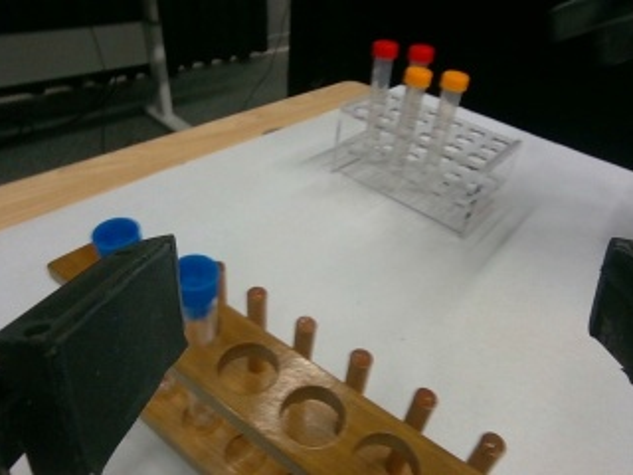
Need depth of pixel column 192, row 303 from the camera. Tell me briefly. Pixel column 192, row 303 sits 0.148 metres from the camera.
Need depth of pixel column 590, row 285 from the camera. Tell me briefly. Pixel column 590, row 285 sits 0.339 metres from the camera.
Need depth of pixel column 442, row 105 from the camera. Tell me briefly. Pixel column 442, row 105 sits 0.371 metres from the camera.
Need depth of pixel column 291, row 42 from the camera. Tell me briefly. Pixel column 291, row 42 sits 1.537 metres from the camera.
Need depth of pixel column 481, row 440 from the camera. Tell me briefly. Pixel column 481, row 440 sits 0.158 metres from the camera.
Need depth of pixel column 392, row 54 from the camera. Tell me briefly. Pixel column 392, row 54 sits 0.386 metres from the camera.
